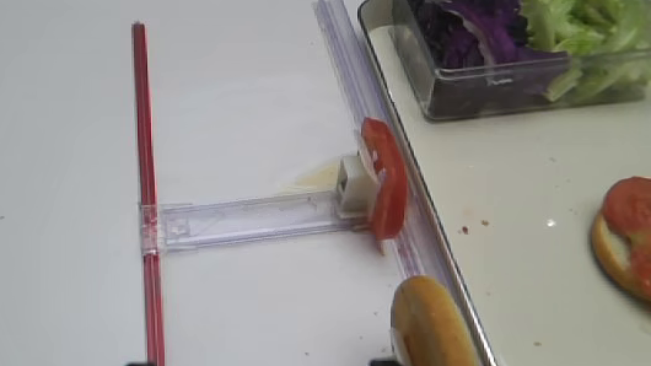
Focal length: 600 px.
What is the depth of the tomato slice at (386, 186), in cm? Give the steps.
Actual size: about 6.9 cm
Endpoints: (381, 122), (391, 238)
Size in the image = sqrt((391 - 381)^2 + (238 - 122)^2) = 116 px
Depth = focal length * actual size / size in the image = 600 * 6.9 / 116 = 35.7 cm
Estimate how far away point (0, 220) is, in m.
0.41
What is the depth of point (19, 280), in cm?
38.1
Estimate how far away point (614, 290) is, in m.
0.36
